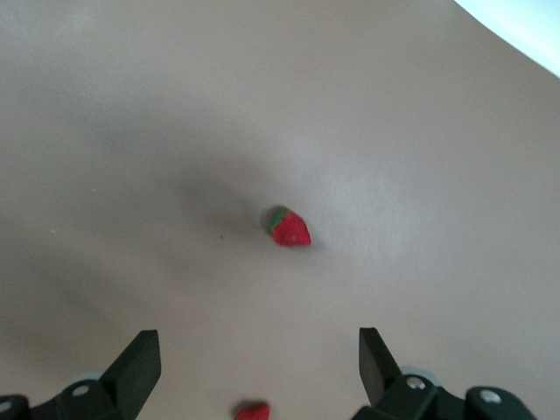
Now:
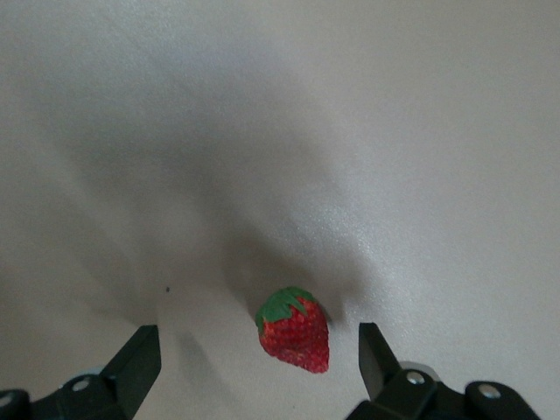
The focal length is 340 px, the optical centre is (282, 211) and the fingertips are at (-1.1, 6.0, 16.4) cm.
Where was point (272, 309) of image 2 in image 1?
[273, 221]
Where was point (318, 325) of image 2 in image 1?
[298, 222]
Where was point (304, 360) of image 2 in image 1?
[296, 241]
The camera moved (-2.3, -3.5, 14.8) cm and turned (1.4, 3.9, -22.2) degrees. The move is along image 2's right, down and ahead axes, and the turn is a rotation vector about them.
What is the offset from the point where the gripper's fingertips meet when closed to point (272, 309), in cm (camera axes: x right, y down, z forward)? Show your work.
Same point in image 1: (273, 221)
Lens distortion: small
Without the rotation = (273, 221) rotated by (-1.4, -3.9, 22.2) degrees = (246, 221)
Shift in y = 221 − 309 = -88 px
Pixels from centre = 221 − 211 = 10 px
Depth = (focal length × move down − pixels from centre × move ahead) / shift = (340 × (-3.5) − 10 × 14.8) / (-88) = (-1190 − 148) / (-88) = -1338 / (-88) = 15.2 cm
Right of the camera = (x − centre x) × depth / focal length = (272 − 282) × 15.2 / 340 = -0.4 cm
Down from the camera = (y − centre y) × depth / focal length = (309 − 211) × 15.2 / 340 = 4.4 cm
Offset = (right, down, depth) − fingertips = (-0.4, 4.4, 15.2) − (-1.1, 6.0, 16.4) = (0.7, -1.6, -1.2) cm
If I closed now, would that point be between the fingertips? maybe
